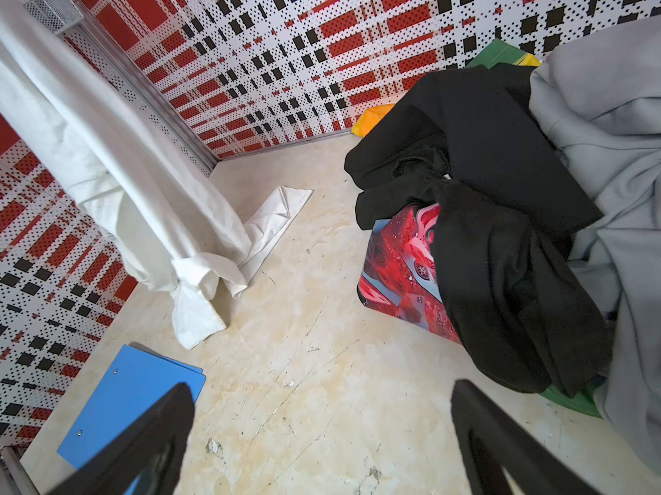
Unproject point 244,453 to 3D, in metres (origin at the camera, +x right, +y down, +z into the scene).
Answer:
(-0.099, 0.222, 0.322)

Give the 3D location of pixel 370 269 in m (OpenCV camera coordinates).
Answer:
(0.045, 0.023, 0.313)

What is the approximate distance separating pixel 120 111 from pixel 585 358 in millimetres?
498

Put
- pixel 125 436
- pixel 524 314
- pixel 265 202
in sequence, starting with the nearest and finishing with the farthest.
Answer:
pixel 125 436 → pixel 524 314 → pixel 265 202

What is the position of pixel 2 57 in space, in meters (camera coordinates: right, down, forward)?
(-0.334, -0.181, 0.272)

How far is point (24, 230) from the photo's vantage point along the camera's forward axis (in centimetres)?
52.7

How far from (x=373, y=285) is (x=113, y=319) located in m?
0.60

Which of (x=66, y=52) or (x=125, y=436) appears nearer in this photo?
(x=125, y=436)

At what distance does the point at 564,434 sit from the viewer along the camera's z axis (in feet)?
0.73

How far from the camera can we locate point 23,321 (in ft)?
1.75

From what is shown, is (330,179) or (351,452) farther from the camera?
(330,179)

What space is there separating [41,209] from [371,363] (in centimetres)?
69.6

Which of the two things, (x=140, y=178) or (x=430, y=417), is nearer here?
(x=430, y=417)

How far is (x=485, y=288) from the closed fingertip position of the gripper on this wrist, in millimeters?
150

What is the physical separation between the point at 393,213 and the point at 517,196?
0.374ft

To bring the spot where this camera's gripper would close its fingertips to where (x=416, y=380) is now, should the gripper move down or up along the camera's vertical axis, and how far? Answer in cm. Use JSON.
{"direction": "down", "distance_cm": 7.8}

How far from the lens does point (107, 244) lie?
2.130ft

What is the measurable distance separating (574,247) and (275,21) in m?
0.56

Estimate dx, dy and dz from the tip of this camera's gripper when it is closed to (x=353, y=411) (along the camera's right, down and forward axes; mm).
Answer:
(27, 113, 201)

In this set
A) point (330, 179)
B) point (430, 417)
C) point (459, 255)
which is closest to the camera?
point (459, 255)

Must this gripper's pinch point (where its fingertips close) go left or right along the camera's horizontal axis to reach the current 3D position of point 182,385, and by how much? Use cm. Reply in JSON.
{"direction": "left", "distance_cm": 4.8}

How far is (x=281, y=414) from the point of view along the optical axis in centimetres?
32.8

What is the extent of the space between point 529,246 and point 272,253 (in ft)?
1.25

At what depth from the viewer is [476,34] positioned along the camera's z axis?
0.44 metres

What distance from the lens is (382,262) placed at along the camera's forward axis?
29.6 centimetres

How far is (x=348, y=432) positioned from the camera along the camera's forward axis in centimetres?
28.8

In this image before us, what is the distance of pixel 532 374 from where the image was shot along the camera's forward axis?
0.664ft
